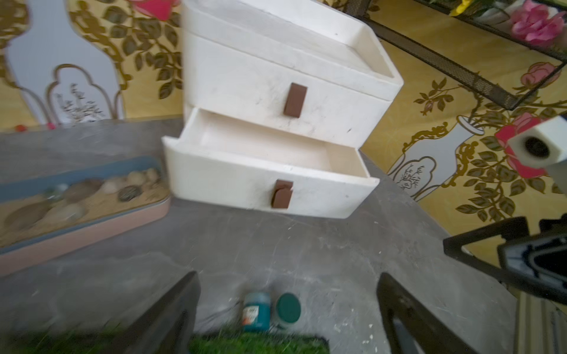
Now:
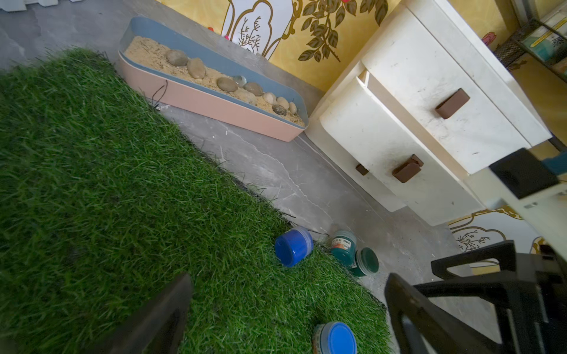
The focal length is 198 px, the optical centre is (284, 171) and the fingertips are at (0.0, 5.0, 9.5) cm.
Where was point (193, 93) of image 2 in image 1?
out of view
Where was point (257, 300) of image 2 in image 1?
out of view
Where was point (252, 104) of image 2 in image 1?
[76, 220]
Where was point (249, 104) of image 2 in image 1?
[68, 225]
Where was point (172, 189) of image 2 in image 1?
out of view
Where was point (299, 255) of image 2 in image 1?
out of view
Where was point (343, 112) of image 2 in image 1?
[180, 178]
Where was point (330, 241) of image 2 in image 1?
[241, 314]
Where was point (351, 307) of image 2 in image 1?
out of view
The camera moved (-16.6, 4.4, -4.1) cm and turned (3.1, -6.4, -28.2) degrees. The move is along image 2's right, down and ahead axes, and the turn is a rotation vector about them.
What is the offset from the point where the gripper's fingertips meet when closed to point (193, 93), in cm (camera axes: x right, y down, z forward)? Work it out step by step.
In image 1: out of view, so can't triangulate
Depth ≈ 24.5 cm
Right of the camera ≈ -11.3 cm
Down from the camera ≈ -9.0 cm
Offset = (right, down, depth) - fingertips = (-11.3, -9.0, 24.5) - (0.0, 5.0, 9.5) = (-11.3, -14.0, 15.0) cm
Between the fingers? no
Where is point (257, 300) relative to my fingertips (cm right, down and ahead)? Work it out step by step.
In image 1: out of view, so can't triangulate
Depth ≈ 19.2 cm
Right of the camera ≈ -2.6 cm
Down from the camera ≈ 11.7 cm
Offset = (right, down, depth) - fingertips = (-2.6, 11.7, 19.2) - (0.0, 5.0, 9.5) = (-2.6, 6.7, 9.7) cm
Between the fingers? no
